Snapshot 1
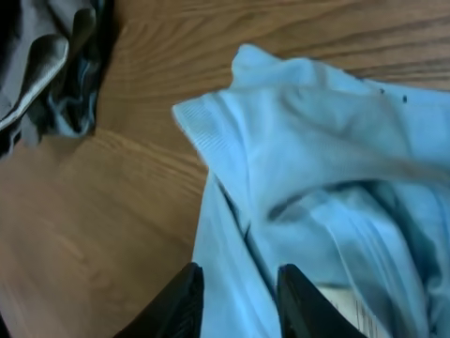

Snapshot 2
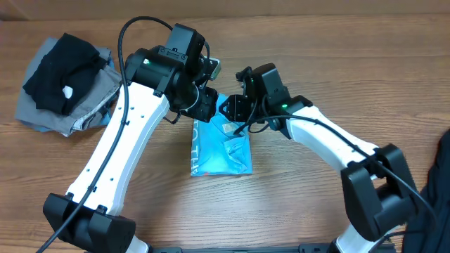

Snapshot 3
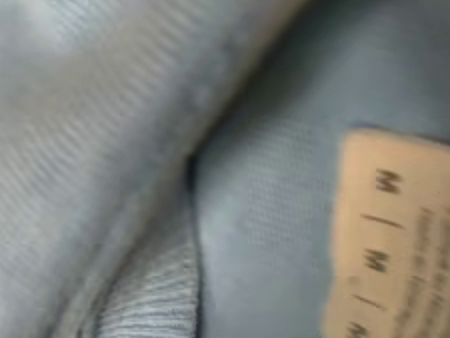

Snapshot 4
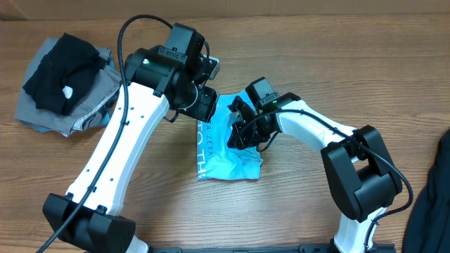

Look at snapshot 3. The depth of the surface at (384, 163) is 6.7 cm.
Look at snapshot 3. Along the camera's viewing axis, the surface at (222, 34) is 6.5 cm out.
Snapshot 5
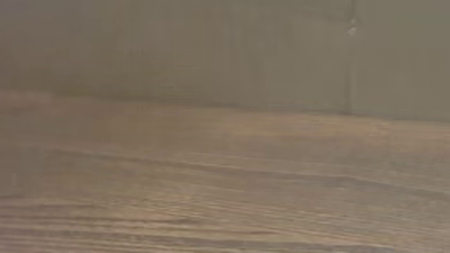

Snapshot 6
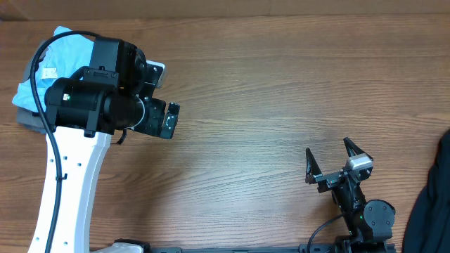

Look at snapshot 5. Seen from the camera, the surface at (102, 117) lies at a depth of 68.6 cm.
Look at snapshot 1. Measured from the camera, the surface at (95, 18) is 35.0 cm away.
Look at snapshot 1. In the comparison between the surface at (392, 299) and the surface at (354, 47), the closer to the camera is the surface at (392, 299).
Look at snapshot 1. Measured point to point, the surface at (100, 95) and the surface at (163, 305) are 37.1 cm apart.
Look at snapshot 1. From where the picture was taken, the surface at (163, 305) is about 6.6 cm away.
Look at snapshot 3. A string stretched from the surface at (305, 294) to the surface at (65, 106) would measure 3.4 cm.
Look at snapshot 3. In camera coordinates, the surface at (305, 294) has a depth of 7.5 cm.
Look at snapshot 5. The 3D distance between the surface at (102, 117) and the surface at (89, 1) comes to 15.4 cm.
